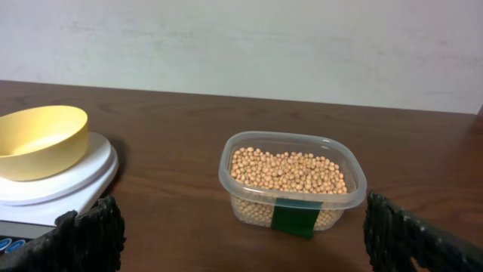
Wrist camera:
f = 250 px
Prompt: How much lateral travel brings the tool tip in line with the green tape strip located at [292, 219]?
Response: Right by 5.8 cm

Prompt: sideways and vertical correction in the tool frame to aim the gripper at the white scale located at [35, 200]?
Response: Left by 23.0 cm; down by 11.0 cm

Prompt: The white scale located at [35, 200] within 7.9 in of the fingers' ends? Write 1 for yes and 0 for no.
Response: 0

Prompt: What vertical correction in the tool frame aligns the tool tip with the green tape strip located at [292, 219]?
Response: Down by 12.4 cm

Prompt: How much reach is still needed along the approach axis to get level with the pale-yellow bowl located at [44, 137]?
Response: 23.6 cm

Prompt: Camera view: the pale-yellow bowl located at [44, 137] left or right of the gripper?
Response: Left

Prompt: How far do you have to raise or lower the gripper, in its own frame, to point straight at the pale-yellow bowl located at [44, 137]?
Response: Down by 7.4 cm

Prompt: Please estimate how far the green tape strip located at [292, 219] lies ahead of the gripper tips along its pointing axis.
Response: 13.4 cm

